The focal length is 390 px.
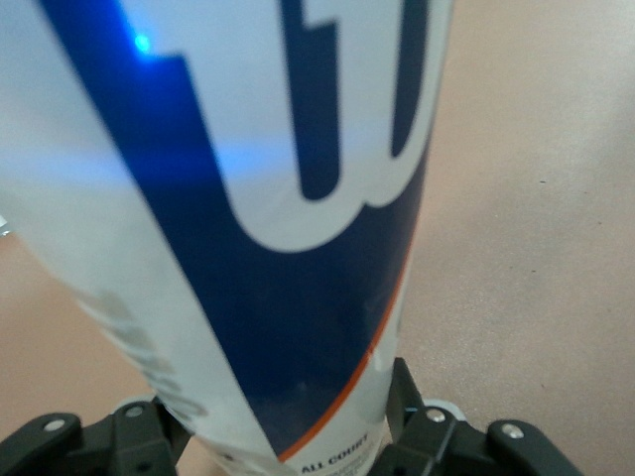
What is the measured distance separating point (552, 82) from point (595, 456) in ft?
1.136

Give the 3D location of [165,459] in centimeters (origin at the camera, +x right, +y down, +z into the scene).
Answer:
(-3.5, 4.8, 8.5)

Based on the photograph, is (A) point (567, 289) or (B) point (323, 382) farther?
(A) point (567, 289)

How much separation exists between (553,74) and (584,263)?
25.4 cm

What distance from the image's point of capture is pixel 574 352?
193mm

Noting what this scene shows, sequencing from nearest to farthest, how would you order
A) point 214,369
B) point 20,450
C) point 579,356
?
point 214,369 < point 20,450 < point 579,356

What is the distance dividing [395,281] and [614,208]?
0.837 ft

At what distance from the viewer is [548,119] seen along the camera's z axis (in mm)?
334

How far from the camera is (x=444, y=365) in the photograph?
0.649ft

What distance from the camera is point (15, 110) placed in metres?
0.042

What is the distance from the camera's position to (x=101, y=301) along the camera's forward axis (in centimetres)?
6.2

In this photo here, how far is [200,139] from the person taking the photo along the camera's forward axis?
4.5cm

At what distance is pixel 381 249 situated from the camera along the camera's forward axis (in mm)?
66

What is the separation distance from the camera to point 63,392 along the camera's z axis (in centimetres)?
21.6

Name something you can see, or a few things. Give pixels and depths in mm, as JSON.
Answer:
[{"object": "can", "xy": [268, 218], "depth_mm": 52}]

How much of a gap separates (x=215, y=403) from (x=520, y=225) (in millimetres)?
238

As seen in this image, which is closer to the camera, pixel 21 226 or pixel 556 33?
pixel 21 226

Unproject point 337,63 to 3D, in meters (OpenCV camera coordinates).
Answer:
(0.002, -0.021, 0.045)
